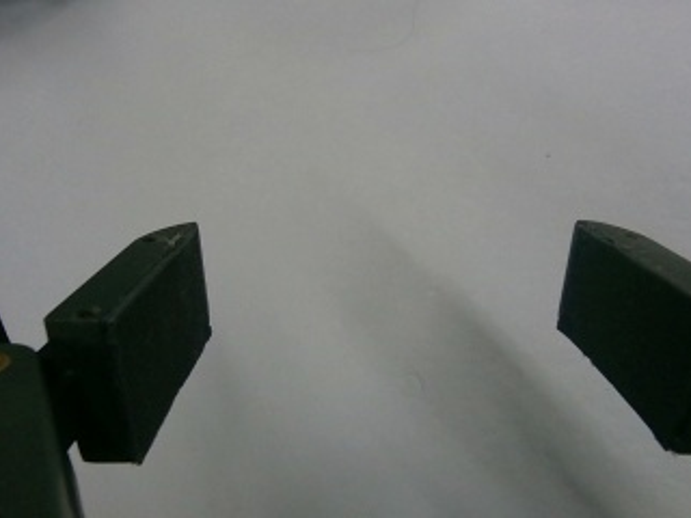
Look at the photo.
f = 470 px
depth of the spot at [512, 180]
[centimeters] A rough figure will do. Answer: About 16 cm
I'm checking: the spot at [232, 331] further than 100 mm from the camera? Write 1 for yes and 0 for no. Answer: 1
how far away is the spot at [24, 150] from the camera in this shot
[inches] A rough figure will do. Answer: About 9 in
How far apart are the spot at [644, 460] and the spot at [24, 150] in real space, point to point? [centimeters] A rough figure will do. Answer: About 27 cm
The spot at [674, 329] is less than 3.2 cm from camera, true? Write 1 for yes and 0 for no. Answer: 0
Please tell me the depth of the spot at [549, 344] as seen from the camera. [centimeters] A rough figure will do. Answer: About 13 cm
